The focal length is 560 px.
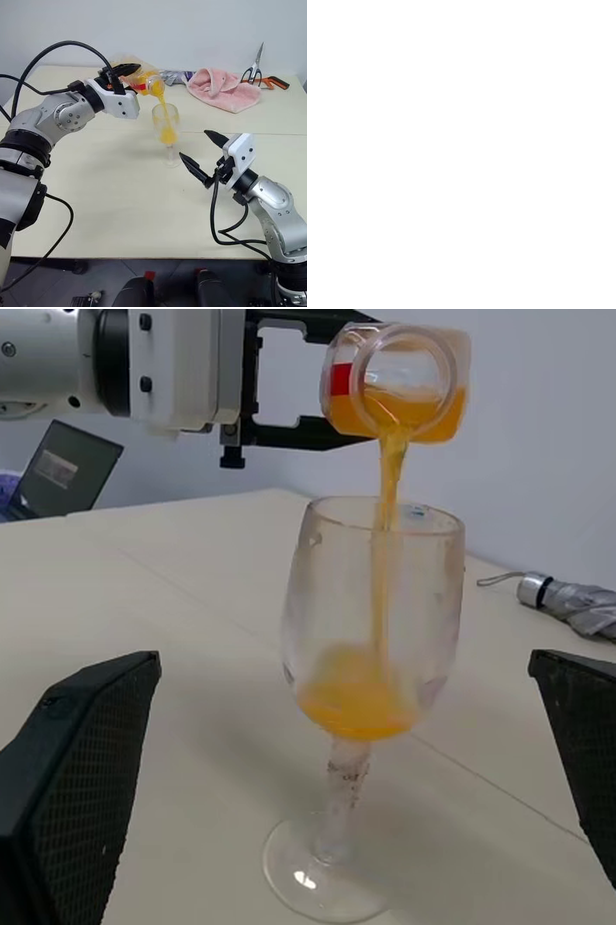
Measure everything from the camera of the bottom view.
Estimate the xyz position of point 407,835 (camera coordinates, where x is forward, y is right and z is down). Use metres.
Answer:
(0.294, 0.053, 0.116)

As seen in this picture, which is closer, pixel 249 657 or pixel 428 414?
pixel 428 414

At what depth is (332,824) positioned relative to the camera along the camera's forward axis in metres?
0.27

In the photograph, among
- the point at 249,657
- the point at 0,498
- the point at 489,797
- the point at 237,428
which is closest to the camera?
the point at 237,428

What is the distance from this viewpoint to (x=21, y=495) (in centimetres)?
115.9

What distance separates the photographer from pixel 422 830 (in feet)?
0.98

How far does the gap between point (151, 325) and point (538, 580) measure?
51.0 cm

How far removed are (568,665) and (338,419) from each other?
16.8 centimetres

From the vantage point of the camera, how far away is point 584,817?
0.09 metres

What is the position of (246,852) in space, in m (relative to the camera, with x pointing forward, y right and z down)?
(0.273, -0.030, 0.117)

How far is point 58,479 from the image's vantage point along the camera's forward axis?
3.654ft

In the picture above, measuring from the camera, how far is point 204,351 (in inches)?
8.20

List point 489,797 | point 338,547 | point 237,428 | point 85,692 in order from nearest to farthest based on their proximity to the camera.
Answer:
point 85,692 < point 338,547 < point 237,428 < point 489,797

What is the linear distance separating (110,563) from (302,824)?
0.41 metres

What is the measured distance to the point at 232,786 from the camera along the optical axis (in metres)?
0.31

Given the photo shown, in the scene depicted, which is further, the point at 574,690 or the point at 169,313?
the point at 169,313

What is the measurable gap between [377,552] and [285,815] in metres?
0.17

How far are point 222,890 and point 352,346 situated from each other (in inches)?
9.50

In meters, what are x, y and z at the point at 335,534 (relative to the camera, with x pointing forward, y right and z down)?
(0.190, 0.009, -0.028)

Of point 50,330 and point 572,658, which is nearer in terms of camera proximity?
point 572,658

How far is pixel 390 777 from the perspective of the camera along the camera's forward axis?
33.5cm

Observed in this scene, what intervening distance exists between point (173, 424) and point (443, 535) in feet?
0.37

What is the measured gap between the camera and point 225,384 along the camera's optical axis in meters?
0.22
